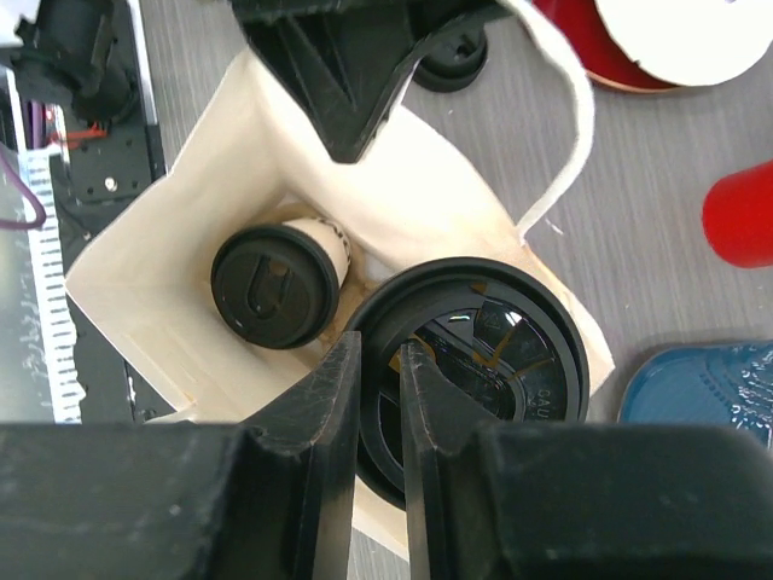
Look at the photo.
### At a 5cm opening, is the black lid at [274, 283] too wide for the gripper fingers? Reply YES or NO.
YES.

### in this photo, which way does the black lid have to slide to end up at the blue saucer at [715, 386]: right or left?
Right.

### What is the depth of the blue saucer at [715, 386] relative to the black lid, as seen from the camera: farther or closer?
Farther.

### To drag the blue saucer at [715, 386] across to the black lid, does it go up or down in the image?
Up.

